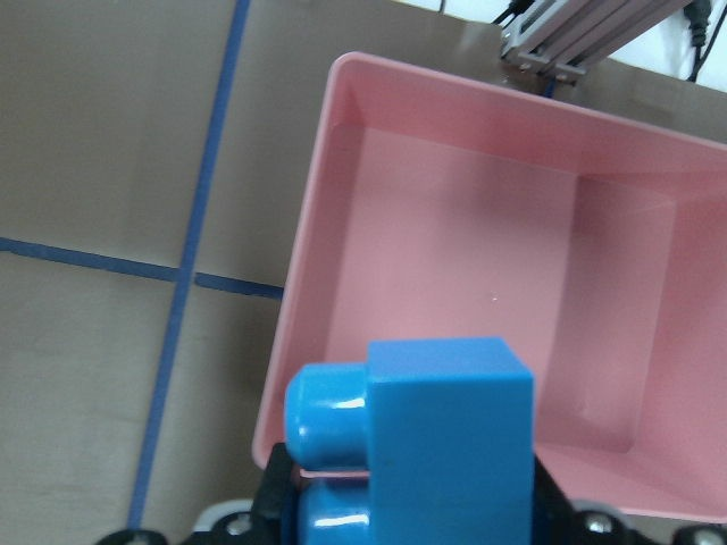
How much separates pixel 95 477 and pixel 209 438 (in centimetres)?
8.3

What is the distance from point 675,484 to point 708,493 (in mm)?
25

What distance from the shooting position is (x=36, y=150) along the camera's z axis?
14.66 inches

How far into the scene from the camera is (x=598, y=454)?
426 mm

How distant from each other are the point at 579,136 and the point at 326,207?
0.606ft

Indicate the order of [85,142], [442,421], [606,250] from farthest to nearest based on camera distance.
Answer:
[606,250]
[85,142]
[442,421]

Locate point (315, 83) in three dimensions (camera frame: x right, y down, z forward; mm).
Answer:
(-39, -146, 401)

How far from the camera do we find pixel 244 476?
396mm

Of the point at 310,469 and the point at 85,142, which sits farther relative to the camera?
the point at 85,142

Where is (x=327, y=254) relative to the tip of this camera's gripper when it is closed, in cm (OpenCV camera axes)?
(-4.2, -7.3, 23.9)

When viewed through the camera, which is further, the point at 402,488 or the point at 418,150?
the point at 418,150

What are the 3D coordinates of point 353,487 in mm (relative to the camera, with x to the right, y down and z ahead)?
(-3, 51, 126)

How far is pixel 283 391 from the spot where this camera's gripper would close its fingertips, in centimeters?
20.0

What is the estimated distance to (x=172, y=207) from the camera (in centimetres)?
38.6

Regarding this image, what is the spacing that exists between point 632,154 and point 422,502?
341 mm

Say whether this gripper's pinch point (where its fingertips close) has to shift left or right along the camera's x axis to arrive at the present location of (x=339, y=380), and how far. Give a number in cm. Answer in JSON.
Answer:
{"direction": "left", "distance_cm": 1.9}

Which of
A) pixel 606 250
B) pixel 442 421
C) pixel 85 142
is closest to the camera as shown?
pixel 442 421

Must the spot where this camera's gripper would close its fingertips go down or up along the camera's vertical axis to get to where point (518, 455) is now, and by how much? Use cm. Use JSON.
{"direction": "up", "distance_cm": 1.8}

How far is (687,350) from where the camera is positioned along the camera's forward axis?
41.0 cm

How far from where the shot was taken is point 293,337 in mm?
396

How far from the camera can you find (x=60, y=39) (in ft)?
1.227

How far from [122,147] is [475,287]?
28.5 centimetres

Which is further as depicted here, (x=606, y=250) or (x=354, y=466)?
(x=606, y=250)

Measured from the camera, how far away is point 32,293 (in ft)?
1.223

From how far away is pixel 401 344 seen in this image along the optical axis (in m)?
0.137

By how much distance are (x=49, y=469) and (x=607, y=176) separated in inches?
18.75

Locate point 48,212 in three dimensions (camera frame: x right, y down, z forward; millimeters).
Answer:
(-226, -44, 374)
